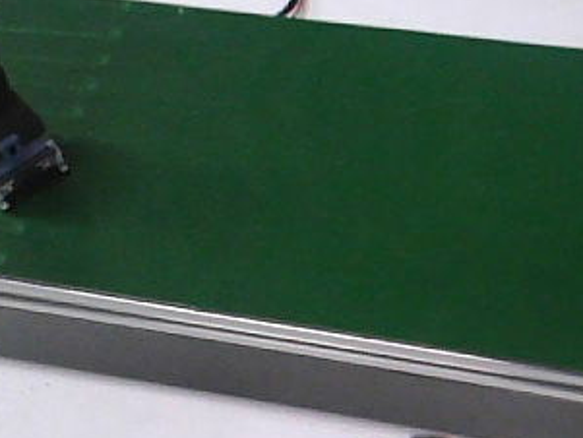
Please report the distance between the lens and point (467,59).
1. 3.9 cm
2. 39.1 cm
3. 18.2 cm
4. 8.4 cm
2
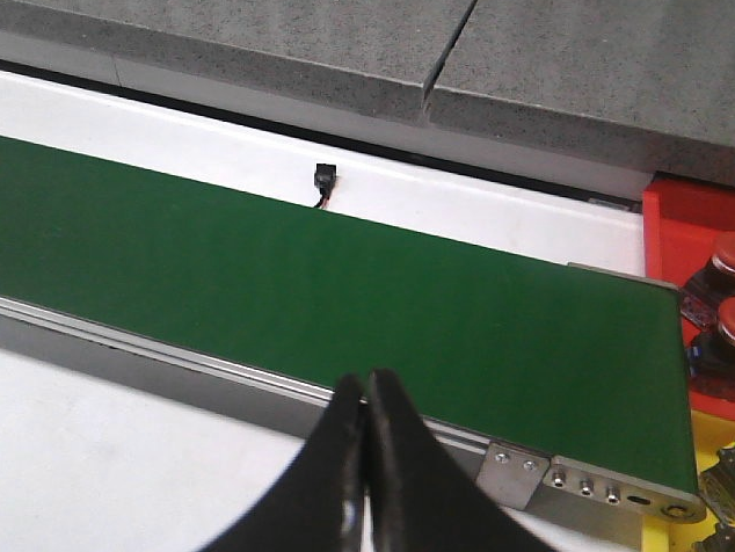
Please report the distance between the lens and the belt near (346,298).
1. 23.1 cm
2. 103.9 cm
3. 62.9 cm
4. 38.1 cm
4
